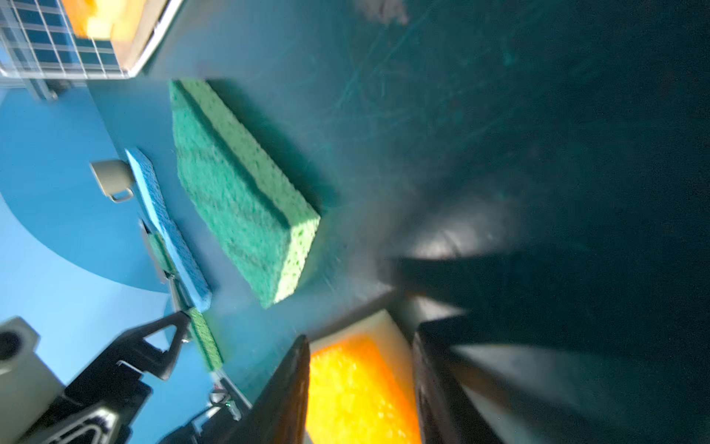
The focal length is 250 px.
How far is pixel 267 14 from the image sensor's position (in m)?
0.096

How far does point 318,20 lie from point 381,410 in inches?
5.04

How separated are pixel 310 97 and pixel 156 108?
23.0 cm

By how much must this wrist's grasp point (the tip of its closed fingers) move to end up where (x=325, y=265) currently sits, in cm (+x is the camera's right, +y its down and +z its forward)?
(-1.5, -2.5, 2.8)

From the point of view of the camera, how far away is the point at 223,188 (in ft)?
0.414

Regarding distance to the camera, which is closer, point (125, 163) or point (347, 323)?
point (347, 323)

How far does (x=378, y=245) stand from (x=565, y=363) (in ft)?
0.194

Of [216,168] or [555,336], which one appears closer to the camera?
[555,336]

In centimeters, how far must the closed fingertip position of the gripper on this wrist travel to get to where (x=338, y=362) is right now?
1.4

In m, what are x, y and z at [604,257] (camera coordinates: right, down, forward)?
(0.051, 0.009, 0.051)

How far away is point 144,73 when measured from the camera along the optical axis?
9.06 inches

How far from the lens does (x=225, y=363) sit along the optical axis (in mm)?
462

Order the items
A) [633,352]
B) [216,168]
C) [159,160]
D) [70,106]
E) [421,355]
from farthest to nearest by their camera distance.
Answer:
1. [70,106]
2. [159,160]
3. [216,168]
4. [421,355]
5. [633,352]

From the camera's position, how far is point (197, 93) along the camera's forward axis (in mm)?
135

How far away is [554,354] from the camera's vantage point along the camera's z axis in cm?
6.4

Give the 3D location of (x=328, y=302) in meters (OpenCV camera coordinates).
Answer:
(-0.014, 0.046, 0.132)

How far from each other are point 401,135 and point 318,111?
37mm

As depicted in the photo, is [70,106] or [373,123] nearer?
[373,123]

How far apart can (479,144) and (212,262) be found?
11.78 inches

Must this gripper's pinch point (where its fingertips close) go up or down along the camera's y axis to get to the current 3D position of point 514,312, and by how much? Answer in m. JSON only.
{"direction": "up", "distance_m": 0.024}

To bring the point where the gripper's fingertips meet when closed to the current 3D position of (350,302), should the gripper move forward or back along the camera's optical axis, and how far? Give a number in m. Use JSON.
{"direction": "forward", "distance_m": 0.023}

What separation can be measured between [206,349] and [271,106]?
52.7cm

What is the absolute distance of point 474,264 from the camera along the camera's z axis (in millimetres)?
71

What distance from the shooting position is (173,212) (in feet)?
1.134

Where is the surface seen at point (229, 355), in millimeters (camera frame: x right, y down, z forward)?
(-202, 219, 399)

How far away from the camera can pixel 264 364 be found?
262 millimetres

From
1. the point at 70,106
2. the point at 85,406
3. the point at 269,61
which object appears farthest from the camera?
the point at 70,106
